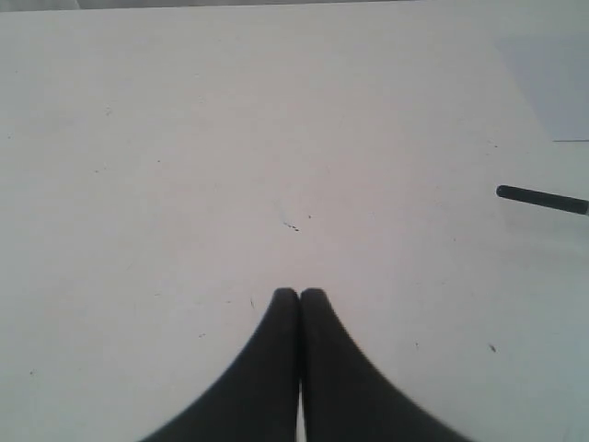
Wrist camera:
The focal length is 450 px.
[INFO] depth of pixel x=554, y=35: 53.9 centimeters
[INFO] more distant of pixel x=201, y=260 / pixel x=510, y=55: pixel x=510, y=55
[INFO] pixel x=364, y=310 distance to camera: 26.2 centimeters
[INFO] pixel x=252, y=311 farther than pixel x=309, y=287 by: 15.7 centimeters
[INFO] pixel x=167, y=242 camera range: 31.1 centimeters
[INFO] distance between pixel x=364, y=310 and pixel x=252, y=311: 6.5 centimeters
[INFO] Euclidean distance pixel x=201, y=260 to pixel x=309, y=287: 19.9 centimeters
